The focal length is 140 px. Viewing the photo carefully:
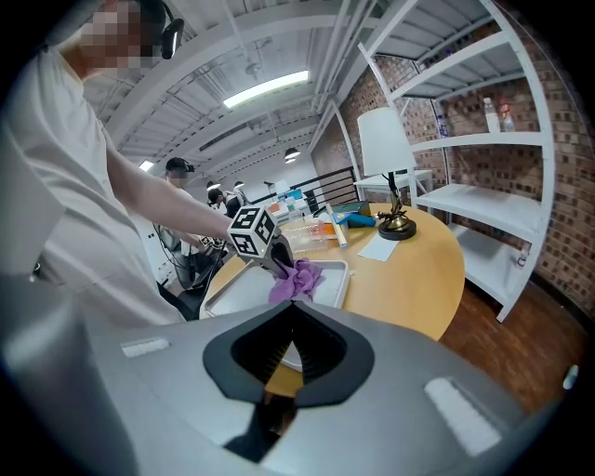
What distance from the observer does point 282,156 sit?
186.60 inches

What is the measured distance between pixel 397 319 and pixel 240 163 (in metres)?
5.58

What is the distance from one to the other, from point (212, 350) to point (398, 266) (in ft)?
1.25

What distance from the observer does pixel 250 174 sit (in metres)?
4.77

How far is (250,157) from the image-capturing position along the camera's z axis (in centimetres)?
455.5

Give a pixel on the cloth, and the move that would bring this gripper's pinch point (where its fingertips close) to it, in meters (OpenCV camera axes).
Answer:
[298, 278], offset (0.013, 0.062, 0.240)

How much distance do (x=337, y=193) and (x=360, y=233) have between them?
3233 mm

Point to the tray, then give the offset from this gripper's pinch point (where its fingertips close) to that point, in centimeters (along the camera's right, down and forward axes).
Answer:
(236, 292), offset (-18.7, 14.0, 31.1)

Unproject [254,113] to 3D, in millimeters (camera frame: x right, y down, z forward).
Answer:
(-836, -2380, 2237)

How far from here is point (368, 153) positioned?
0.34 m

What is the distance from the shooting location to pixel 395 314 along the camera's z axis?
19.9 cm

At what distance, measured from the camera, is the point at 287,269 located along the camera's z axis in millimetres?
359

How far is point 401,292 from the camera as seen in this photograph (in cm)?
23.3

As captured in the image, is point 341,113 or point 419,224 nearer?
point 419,224

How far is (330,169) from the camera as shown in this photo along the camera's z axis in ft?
13.64

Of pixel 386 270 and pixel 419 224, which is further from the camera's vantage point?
pixel 419 224

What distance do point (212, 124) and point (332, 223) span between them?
338.4 cm

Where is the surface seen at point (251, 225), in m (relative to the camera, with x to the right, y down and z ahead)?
(-0.079, -0.014, 0.240)

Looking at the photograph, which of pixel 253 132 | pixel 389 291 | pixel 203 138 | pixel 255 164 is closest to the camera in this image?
pixel 389 291
